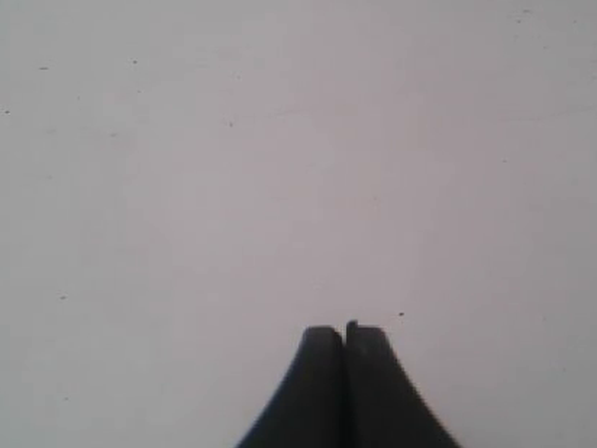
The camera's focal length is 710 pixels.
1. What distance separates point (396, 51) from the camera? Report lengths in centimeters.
34.3 cm
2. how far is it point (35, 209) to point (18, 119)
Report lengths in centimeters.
5.7 cm
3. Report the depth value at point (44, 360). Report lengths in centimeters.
24.1 cm
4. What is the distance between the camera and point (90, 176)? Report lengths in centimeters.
29.4 cm
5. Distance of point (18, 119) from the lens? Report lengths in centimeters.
31.8 cm
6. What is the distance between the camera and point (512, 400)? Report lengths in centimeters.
22.2 cm
